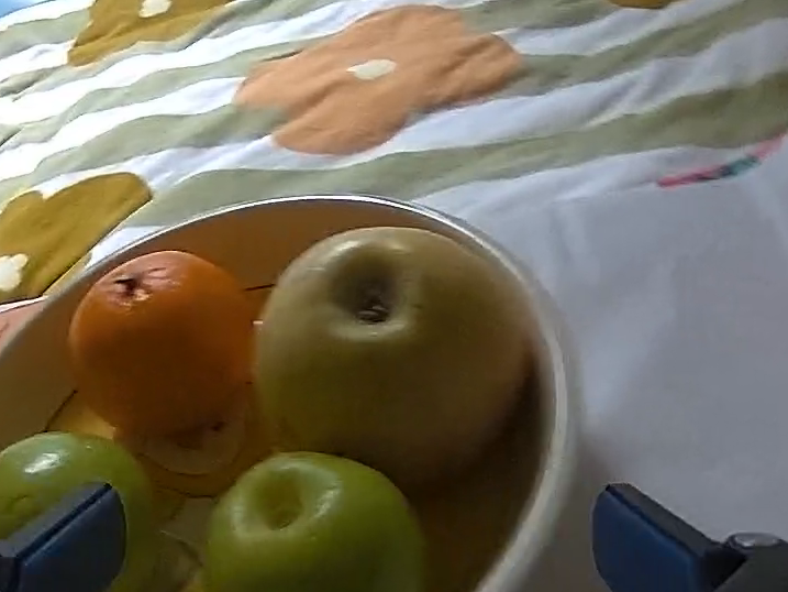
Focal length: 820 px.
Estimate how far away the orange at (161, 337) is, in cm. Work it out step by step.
Physical size ≈ 5.8 cm
Edges: (161, 252), (161, 437)
Size in pixels = 437 - 252 = 185 px
Distance = focal length × physical size / size in pixels = 820 × 5.8 / 185 = 25.7 cm
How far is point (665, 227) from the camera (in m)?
0.29
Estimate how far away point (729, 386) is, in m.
0.23
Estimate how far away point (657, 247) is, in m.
0.28
